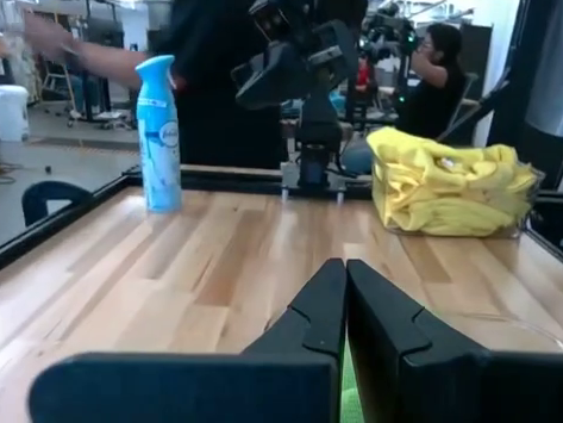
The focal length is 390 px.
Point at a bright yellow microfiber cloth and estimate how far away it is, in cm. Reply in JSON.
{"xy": [449, 191], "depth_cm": 59.7}
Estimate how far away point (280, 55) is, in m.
0.419
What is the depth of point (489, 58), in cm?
350.6
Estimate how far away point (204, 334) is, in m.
0.366
